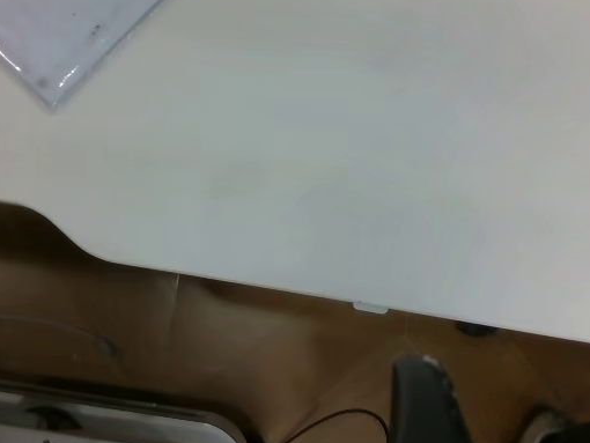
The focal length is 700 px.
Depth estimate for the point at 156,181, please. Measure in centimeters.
42.0 centimeters
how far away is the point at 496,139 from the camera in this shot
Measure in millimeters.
432 millimeters
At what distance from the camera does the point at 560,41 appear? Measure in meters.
0.438 meters
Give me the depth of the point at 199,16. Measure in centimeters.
42.8 centimeters
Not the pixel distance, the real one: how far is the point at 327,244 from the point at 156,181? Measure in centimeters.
11.0 centimeters
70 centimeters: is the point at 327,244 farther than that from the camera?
no
